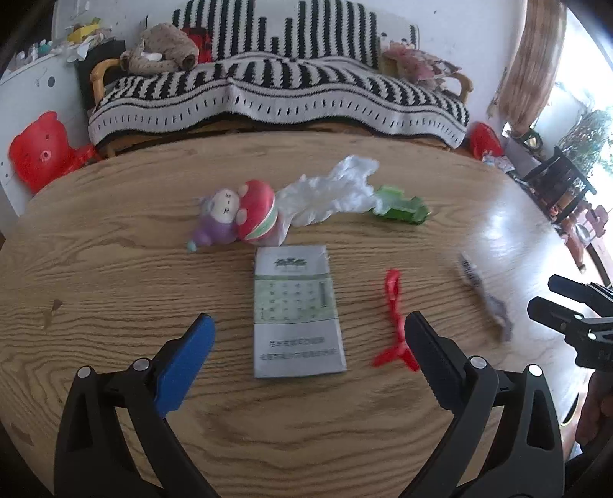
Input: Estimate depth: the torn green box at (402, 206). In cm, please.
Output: 22.9
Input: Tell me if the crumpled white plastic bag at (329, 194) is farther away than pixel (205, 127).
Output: No.
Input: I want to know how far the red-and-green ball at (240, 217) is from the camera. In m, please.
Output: 0.171
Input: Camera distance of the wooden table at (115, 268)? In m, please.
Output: 0.163
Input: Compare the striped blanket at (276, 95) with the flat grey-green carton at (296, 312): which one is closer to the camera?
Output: flat grey-green carton
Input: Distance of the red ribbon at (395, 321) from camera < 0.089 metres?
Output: No.
